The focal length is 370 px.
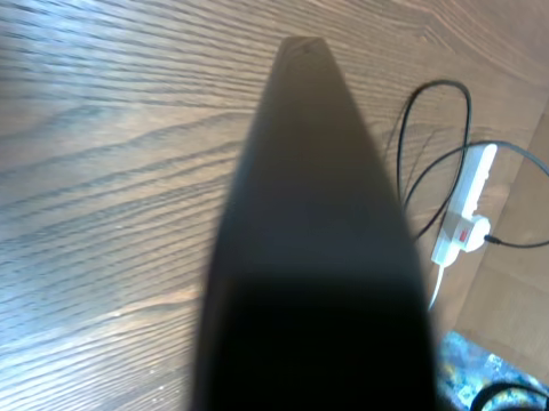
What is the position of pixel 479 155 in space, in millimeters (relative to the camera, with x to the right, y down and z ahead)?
(304, -74, 547)

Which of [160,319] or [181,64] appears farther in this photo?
[160,319]

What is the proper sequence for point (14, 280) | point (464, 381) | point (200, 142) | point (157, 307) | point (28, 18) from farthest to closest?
point (464, 381) → point (157, 307) → point (200, 142) → point (14, 280) → point (28, 18)

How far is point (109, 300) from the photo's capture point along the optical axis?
0.214 meters

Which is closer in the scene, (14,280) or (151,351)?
(14,280)

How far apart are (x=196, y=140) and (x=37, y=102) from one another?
82 millimetres

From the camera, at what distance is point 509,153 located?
737 mm

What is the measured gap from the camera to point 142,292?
0.230m

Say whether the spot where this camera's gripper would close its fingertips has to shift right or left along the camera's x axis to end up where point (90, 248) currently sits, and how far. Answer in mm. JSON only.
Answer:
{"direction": "left", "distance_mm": 95}

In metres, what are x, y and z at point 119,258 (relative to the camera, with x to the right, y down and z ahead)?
(-0.088, 0.030, 0.209)

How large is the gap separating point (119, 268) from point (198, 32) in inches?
5.40

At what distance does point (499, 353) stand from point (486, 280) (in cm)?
18.9

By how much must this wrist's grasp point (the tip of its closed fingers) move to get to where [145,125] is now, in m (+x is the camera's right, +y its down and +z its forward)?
(-0.065, -0.076, 0.096)

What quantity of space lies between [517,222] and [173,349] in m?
0.889

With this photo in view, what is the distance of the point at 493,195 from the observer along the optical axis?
0.775m

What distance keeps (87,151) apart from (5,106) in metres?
0.037

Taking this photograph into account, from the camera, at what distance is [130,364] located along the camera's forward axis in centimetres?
24.5

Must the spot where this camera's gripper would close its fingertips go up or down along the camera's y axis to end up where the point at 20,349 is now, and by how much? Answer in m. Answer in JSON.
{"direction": "down", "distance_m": 0.040}

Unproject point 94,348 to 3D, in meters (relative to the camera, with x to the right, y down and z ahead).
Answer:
(-0.107, 0.086, 0.220)

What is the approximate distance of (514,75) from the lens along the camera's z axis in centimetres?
58.1

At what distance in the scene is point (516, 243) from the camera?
2.886 feet

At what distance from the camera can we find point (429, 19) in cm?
34.6

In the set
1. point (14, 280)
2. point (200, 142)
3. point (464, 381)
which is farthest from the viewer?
point (464, 381)

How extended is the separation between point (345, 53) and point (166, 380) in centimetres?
28.0

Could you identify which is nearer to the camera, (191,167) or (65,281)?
(65,281)

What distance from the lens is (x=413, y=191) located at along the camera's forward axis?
0.453 metres

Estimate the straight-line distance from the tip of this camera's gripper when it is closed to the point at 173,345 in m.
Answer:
0.197
